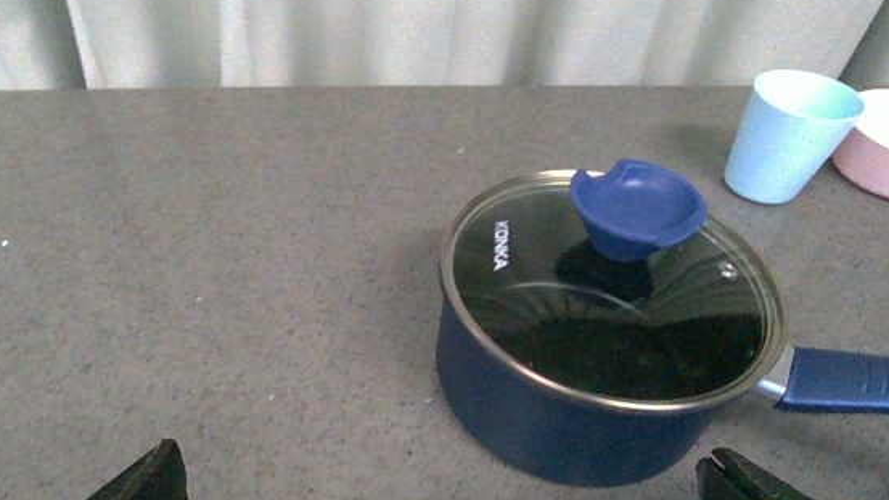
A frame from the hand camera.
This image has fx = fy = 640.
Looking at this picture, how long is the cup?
4.2 in.

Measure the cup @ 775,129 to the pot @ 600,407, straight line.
13.2 in.

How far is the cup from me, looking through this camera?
18.4 in.

